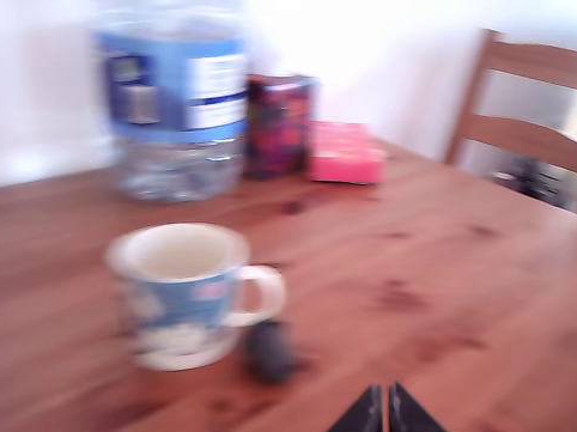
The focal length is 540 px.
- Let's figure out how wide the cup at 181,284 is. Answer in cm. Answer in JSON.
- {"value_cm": 10.5}
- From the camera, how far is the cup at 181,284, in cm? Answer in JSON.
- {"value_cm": 35.3}
